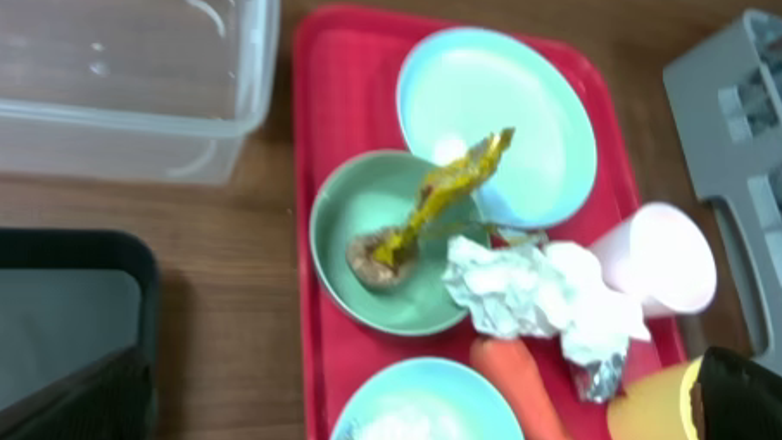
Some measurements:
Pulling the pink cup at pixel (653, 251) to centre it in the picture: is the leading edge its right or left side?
Left.
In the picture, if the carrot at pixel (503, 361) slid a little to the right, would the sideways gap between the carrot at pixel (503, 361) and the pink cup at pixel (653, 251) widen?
No.
